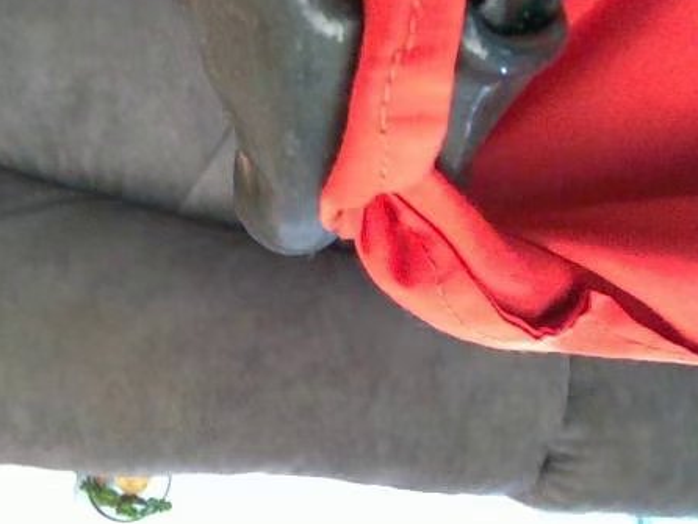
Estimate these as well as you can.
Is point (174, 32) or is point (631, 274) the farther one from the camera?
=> Point (174, 32)
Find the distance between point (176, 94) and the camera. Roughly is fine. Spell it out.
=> Forty-seven centimetres
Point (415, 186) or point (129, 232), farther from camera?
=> Point (129, 232)
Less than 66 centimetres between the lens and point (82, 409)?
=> Yes
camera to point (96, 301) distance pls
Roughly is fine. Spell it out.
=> Forty-four centimetres
